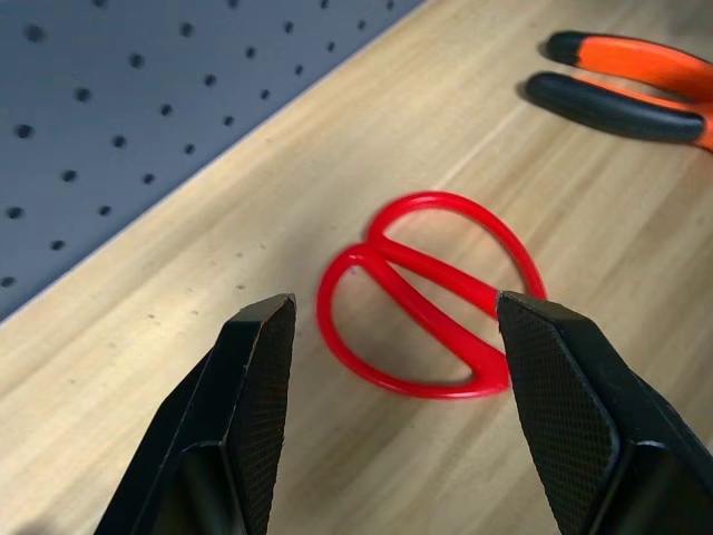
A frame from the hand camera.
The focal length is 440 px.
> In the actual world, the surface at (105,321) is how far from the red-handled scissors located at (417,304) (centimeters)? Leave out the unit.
13.9
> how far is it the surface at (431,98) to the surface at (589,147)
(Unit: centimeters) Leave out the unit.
8.7
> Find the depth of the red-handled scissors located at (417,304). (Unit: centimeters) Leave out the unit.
17.9
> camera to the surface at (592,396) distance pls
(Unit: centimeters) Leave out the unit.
6.4
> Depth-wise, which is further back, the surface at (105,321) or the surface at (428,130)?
surface at (428,130)
